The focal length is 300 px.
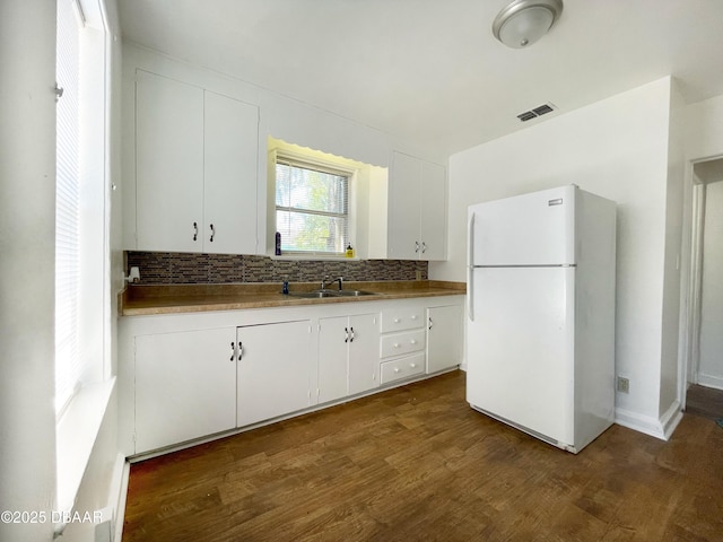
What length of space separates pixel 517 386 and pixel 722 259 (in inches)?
108

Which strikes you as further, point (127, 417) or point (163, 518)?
point (127, 417)

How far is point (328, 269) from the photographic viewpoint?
10.1 ft

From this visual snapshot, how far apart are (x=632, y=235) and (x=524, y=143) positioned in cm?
124

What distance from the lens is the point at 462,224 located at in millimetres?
3479

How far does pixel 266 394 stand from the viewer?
2096mm

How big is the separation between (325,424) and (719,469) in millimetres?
2348

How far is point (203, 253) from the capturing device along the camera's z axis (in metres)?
2.28

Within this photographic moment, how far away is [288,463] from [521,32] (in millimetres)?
2703

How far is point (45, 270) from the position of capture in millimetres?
564

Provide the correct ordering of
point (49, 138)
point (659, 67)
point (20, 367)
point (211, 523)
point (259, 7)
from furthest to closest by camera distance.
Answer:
point (659, 67)
point (259, 7)
point (211, 523)
point (49, 138)
point (20, 367)

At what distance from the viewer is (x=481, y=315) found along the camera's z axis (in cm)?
233

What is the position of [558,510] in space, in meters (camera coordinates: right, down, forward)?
(0.93, 1.13, 1.44)

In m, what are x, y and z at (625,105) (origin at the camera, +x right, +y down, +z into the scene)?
(1.97, -1.24, 2.28)

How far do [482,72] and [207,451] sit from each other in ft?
9.91

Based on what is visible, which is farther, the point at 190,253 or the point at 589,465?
the point at 190,253

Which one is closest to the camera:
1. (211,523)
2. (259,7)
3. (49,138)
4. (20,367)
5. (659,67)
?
(20,367)

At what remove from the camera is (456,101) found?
246 cm

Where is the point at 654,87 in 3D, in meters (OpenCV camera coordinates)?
(2.06, -1.29, 2.14)

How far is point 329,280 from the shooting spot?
3068 mm

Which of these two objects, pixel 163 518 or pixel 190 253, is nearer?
pixel 163 518

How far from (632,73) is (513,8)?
1205mm

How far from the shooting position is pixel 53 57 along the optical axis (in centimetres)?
58
